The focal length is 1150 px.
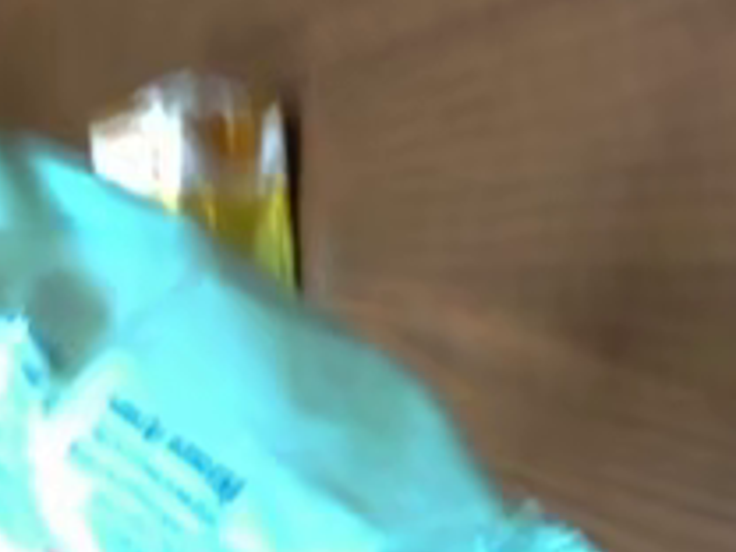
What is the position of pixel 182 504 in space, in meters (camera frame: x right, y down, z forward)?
(-0.015, 0.019, 0.092)

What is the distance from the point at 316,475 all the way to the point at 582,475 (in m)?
0.183

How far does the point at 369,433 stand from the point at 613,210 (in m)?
0.174

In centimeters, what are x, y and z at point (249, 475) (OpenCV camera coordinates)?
(-0.9, 1.6, 8.9)

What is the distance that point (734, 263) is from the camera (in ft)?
0.767

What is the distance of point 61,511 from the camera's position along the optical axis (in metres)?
0.101

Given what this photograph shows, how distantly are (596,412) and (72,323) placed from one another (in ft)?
0.572

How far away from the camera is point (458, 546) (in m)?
0.083

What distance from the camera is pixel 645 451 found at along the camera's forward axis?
24.9cm

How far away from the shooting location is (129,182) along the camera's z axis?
1.085 feet

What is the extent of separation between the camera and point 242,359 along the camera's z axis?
0.098m

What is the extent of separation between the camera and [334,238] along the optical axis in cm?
33.1

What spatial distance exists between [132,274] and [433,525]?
1.59 inches

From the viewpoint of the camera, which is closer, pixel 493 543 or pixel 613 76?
pixel 493 543

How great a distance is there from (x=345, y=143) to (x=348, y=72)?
0.064 feet

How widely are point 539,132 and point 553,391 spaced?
6.0cm

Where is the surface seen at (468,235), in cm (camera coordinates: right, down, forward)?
(2.4, -1.0, 29.0)

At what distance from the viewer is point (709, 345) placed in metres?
0.237

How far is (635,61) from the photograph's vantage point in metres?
0.252

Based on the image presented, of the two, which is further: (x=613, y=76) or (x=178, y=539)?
(x=613, y=76)
